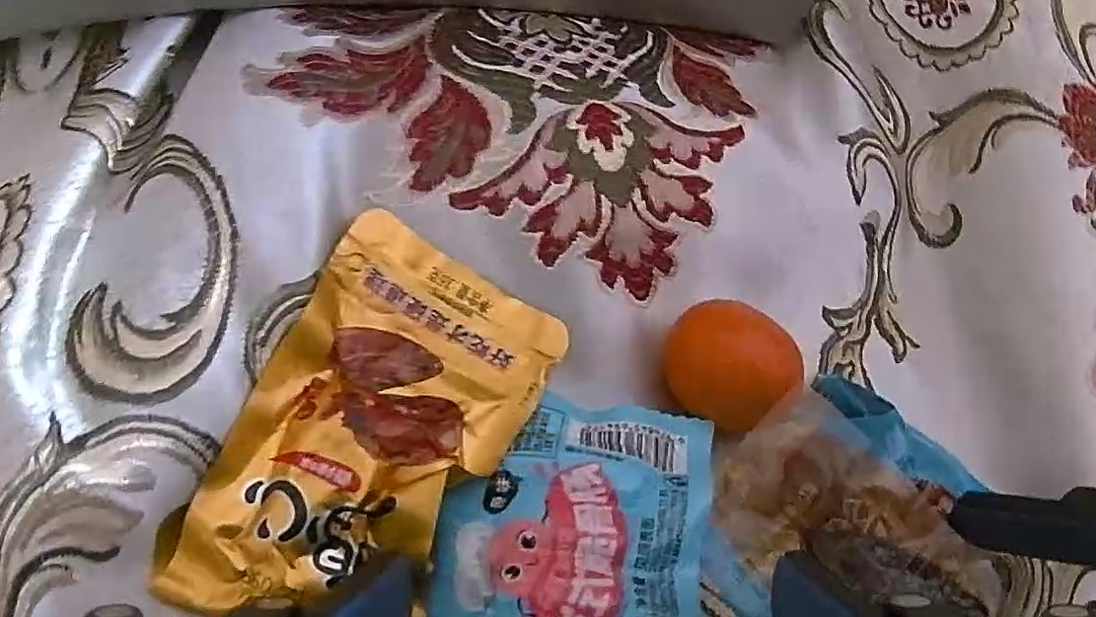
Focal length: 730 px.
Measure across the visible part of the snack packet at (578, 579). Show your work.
Physical span ≈ 5.9 cm
Opposite edges: (435, 577), (700, 582)
Apparent span = √((700 - 435)² + (582 - 577)²) = 265 px
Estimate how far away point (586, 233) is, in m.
0.191
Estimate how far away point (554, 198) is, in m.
0.188
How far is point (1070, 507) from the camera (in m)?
0.140
